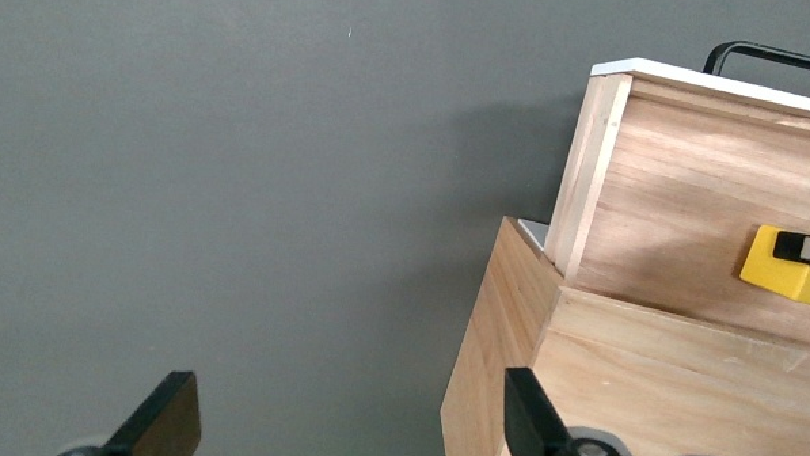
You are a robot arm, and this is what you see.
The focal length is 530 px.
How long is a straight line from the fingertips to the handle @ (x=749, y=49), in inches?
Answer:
15.8 in
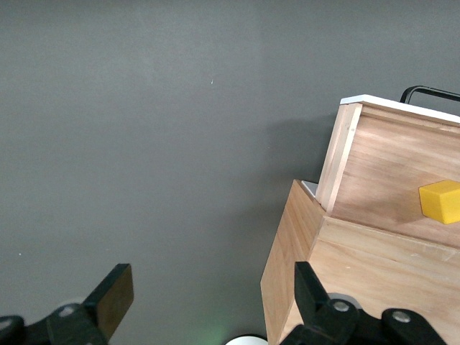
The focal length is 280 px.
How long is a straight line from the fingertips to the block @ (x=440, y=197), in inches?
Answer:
15.6 in
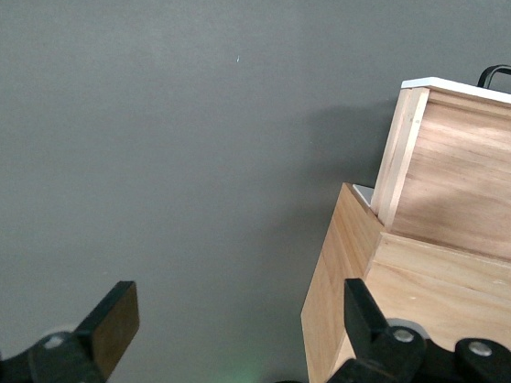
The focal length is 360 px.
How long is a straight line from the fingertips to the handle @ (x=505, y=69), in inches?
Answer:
15.5 in
